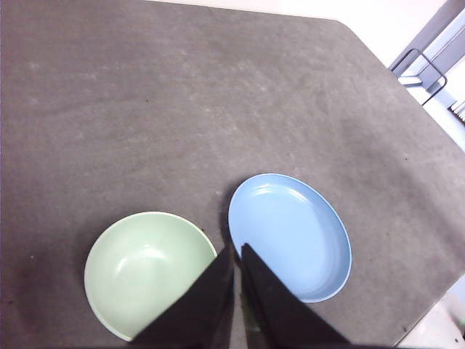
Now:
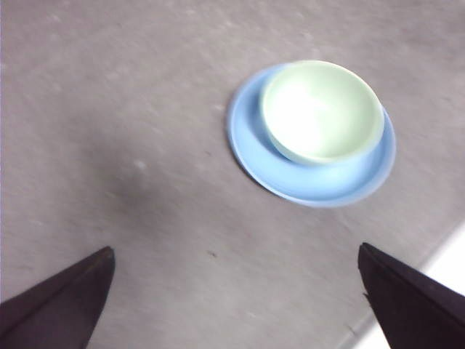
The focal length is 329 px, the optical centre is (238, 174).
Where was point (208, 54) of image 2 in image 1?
[215, 146]
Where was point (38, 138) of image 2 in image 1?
[50, 176]
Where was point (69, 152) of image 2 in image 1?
[78, 196]
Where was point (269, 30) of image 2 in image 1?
[265, 143]
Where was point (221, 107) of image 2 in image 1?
[219, 193]
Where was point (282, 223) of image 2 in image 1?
hidden
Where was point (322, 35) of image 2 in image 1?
[302, 159]
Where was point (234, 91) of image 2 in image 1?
[231, 182]
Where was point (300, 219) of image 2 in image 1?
hidden
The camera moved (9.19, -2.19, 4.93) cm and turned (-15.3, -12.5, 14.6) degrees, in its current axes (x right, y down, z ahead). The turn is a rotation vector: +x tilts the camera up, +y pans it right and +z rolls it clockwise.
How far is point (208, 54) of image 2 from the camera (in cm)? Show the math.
In image 1: (215, 146)
Lens distortion: small
Corrected for the turn = (215, 146) rotated by (15.3, 12.5, -14.6) degrees = (269, 51)
Shift in x = 269 - 208 = 61 px
Pixels from centre = 269 - 238 = 31 px
Depth = (focal length * move right - pixels from centre * move ahead) / shift = (329 * 9.19 - 31 * 4.93) / 61 = (3023.51 - 152.83) / 61 = 2870.68 / 61 = 47.1 cm
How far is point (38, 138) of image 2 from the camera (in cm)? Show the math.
In image 1: (50, 176)
Lens distortion: small
Corrected for the turn = (50, 176) rotated by (15.3, 12.5, -14.6) degrees = (129, 127)
Shift in x = 129 - 38 = 91 px
Pixels from centre = 129 - 238 = -109 px
Depth = (focal length * move right - pixels from centre * move ahead) / shift = (329 * 9.19 - (-109) * 4.93) / 91 = (3023.51 - (-537.37)) / 91 = 3560.88 / 91 = 39.1 cm
